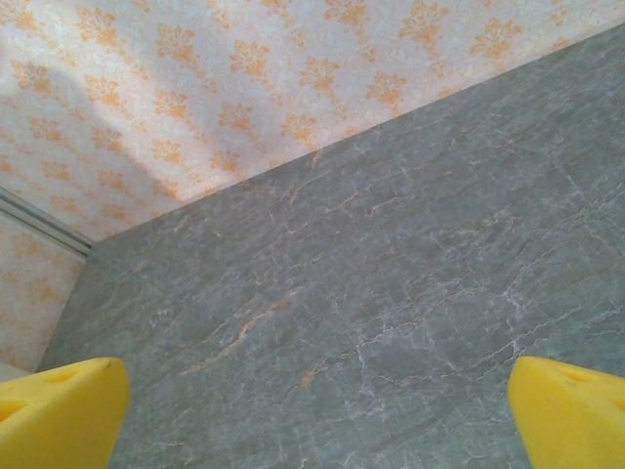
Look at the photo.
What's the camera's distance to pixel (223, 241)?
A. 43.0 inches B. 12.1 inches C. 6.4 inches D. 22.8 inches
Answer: D.
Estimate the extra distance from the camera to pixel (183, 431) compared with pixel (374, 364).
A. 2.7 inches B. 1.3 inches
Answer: A.
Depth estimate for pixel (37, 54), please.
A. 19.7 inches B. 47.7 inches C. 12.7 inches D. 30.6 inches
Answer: A.
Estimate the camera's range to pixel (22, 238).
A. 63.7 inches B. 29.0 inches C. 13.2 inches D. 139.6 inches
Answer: B.
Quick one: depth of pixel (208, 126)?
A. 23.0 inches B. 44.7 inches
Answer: A.
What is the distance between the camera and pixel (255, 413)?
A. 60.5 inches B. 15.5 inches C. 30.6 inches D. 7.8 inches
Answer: B.
